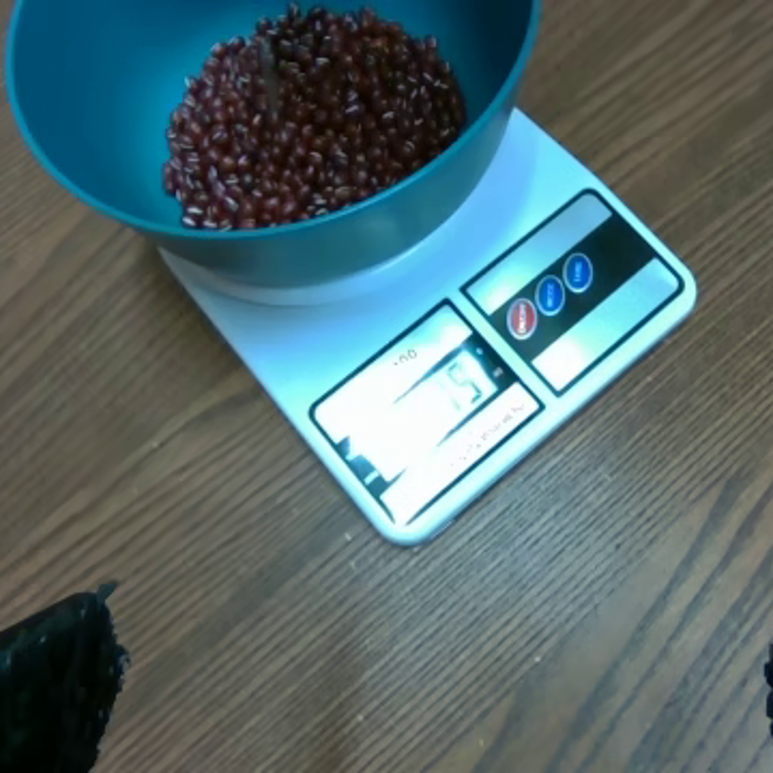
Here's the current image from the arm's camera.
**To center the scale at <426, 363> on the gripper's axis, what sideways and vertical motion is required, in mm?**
12 mm to the left / 33 mm down

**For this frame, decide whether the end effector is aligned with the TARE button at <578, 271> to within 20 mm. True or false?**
False

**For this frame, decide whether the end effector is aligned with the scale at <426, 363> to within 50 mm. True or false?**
True

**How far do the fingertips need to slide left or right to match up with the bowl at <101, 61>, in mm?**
129 mm to the left

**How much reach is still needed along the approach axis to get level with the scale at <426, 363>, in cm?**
16.4 cm

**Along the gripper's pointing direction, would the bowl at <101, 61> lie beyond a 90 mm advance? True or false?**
True

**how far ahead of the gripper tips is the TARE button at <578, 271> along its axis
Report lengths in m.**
0.188 m

